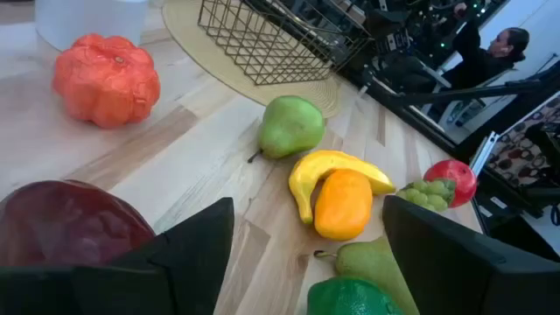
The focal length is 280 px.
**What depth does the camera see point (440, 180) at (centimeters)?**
40.5 cm from the camera.

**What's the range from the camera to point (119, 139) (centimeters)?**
25.2 cm.

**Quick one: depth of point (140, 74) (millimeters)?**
I'd say 239 mm.

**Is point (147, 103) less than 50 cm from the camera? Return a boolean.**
True

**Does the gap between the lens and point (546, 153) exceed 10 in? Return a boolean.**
True

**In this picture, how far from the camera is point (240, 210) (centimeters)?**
It's about 26.9 cm away.

